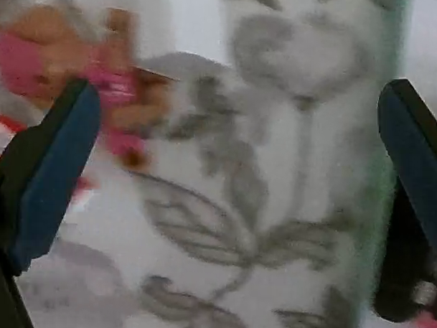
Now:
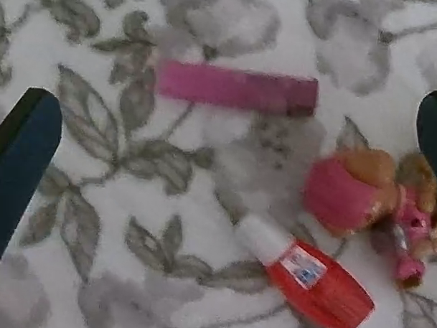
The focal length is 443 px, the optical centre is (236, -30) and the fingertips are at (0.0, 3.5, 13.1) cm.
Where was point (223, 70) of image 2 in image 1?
out of view
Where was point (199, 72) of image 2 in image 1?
out of view
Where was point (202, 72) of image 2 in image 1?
out of view
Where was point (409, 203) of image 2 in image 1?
[93, 63]
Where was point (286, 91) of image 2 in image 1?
out of view
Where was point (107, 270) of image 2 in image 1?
out of view
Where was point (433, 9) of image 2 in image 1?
out of view
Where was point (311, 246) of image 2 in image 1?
[12, 120]
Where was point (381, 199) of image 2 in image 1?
[56, 59]
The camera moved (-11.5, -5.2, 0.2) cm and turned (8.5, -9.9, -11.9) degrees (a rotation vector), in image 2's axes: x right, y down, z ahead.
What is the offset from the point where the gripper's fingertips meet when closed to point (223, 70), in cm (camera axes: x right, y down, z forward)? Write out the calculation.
Match in image 1: out of view, so can't triangulate
Depth by eye ≈ 22.0 cm
Right of the camera = (x - centre x) * depth / focal length = (223 - 236) * 22.0 / 443 = -0.6 cm
Down from the camera = (y - centre y) * depth / focal length = (70 - (-30)) * 22.0 / 443 = 5.0 cm
Offset = (right, down, depth) - fingertips = (-0.6, 5.0, 22.0) - (0.0, 3.5, 13.1) = (-0.6, 1.5, 8.9) cm
Is that point where the fingertips would close? no
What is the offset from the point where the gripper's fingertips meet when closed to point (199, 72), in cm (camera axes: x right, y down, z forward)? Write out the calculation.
Match in image 1: out of view, so can't triangulate
Depth by eye ≈ 21.9 cm
Right of the camera ≈ -1.9 cm
Down from the camera ≈ 5.2 cm
Offset = (right, down, depth) - fingertips = (-1.9, 5.2, 21.9) - (0.0, 3.5, 13.1) = (-1.9, 1.7, 8.8) cm
Is that point where the fingertips would close? no
